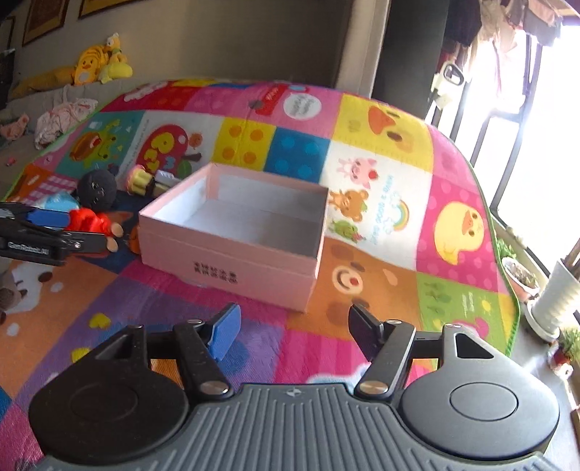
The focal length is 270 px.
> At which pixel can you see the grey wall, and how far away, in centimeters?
(217, 39), 102 cm
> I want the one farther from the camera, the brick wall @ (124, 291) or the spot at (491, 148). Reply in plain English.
There isn't a brick wall in this view.
